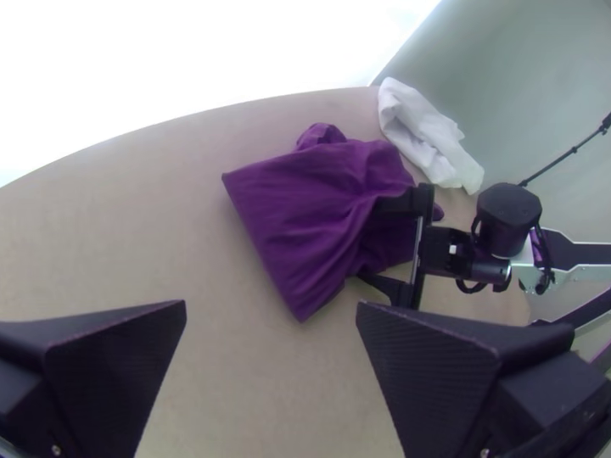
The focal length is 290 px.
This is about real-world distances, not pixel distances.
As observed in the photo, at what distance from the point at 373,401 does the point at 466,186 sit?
530 millimetres

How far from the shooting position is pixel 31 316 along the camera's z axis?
0.187 meters

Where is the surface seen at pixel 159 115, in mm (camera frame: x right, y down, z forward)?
(-353, -284, 618)

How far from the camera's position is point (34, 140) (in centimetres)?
38.8

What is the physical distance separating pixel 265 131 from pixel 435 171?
0.365 metres

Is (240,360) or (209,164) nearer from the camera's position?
(240,360)

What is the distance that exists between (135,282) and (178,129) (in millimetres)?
215

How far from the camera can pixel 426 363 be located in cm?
6.7

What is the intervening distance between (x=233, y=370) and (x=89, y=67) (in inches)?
22.08

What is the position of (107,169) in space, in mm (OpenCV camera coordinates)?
(-235, -74, 288)

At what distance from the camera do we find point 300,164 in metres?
0.370

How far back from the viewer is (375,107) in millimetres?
608

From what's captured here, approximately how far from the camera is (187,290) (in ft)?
0.928

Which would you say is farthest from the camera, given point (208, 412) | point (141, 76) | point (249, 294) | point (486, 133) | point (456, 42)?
point (486, 133)

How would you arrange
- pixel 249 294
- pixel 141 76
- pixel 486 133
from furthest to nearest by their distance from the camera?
1. pixel 486 133
2. pixel 141 76
3. pixel 249 294

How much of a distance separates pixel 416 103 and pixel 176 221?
0.589 meters

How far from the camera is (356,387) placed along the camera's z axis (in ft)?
1.068

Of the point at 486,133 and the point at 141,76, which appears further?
the point at 486,133

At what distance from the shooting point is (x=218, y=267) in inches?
12.18

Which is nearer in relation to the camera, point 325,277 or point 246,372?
point 246,372

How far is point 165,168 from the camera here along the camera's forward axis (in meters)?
0.325

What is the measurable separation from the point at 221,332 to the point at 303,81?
810mm

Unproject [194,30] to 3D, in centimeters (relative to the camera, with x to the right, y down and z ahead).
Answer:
(-20.9, -40.7, 46.1)
